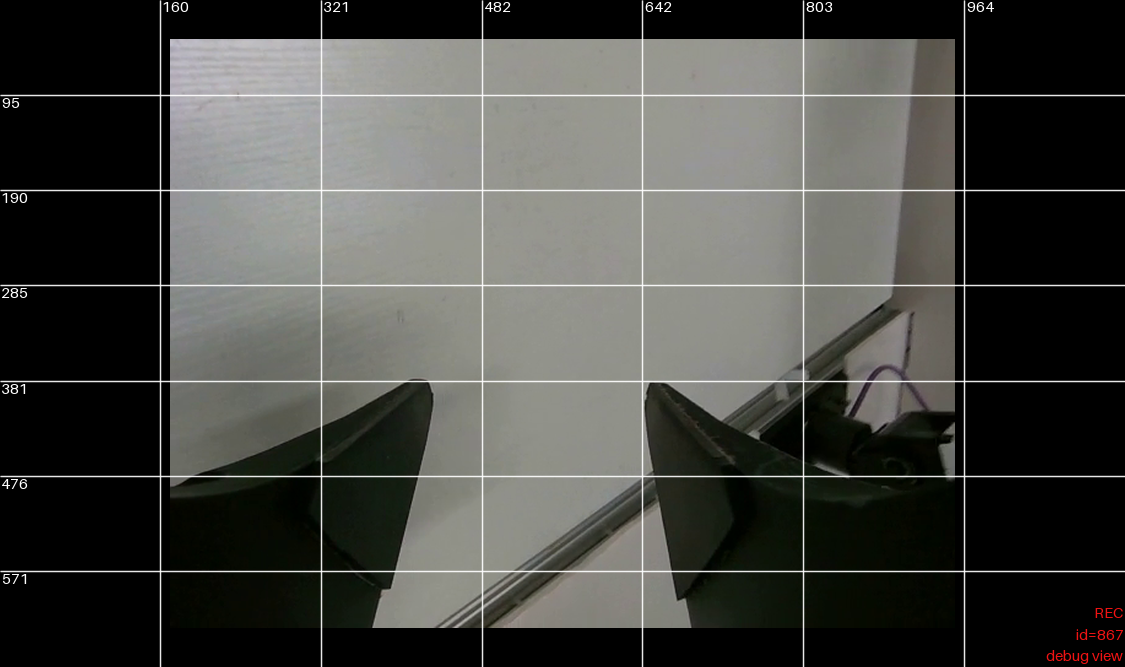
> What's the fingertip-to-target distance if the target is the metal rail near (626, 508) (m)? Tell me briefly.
The gap from the gripper tips to the metal rail near (626, 508) is around 0.292m.
